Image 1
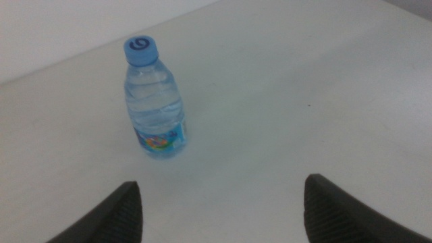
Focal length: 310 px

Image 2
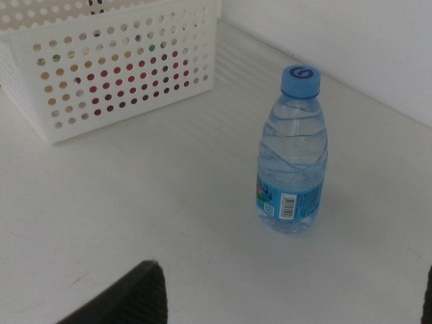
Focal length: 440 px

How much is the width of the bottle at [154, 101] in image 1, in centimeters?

It measures about 6.0 centimeters.

